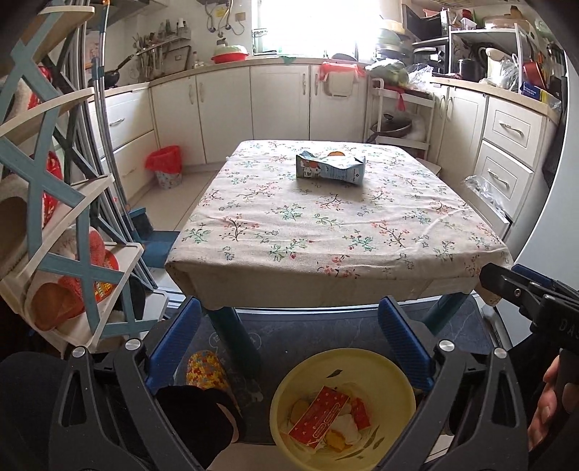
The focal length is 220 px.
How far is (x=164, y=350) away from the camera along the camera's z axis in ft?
0.226

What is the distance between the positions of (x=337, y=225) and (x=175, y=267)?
0.209 meters

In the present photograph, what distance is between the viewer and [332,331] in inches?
23.77

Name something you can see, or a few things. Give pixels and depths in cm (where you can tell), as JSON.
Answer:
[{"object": "white trolley rack", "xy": [401, 142], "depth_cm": 110.0}, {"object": "small red-lined waste bin", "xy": [165, 170], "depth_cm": 128.1}, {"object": "bright window", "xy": [311, 25]}, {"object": "beige floral tablecloth", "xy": [325, 225], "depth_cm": 28.7}]

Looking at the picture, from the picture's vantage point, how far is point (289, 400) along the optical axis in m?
0.323

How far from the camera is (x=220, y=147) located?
1.433m

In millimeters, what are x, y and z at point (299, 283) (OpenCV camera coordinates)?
(12, 50, 232)

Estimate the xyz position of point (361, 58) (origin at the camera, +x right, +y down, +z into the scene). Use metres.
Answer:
(0.605, -1.462, 1.329)

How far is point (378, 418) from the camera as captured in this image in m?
0.301

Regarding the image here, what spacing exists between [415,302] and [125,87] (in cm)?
184.4

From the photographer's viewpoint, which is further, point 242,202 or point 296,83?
point 296,83

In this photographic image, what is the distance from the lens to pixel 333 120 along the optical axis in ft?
4.230

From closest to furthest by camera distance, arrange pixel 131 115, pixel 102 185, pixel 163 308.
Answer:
1. pixel 102 185
2. pixel 163 308
3. pixel 131 115

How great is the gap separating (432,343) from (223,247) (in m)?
0.226

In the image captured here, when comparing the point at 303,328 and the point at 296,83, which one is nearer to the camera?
the point at 303,328

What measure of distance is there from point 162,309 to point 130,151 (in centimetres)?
116.9

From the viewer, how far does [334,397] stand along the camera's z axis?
15.63 inches

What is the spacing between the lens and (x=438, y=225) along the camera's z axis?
0.283m
